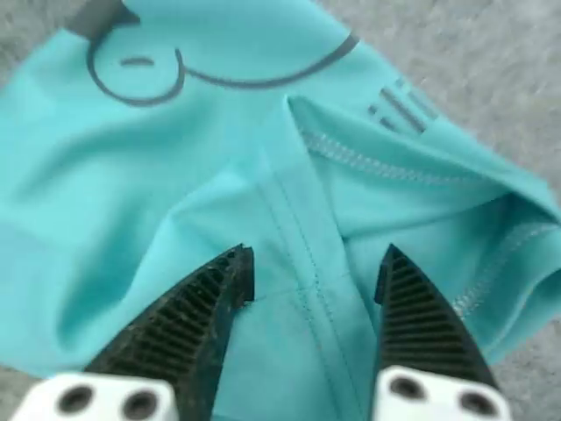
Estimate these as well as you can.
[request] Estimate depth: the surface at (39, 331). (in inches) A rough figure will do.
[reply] Estimated at 5 inches.
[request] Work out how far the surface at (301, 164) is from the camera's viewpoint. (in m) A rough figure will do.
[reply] Estimated at 0.14 metres.
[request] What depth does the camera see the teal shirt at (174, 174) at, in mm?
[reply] Roughly 137 millimetres from the viewpoint.
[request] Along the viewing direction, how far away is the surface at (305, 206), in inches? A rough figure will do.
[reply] Approximately 5 inches.
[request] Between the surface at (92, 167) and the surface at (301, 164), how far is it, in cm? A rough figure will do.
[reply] It comes to 7 centimetres.
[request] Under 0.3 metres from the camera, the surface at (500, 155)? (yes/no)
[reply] yes
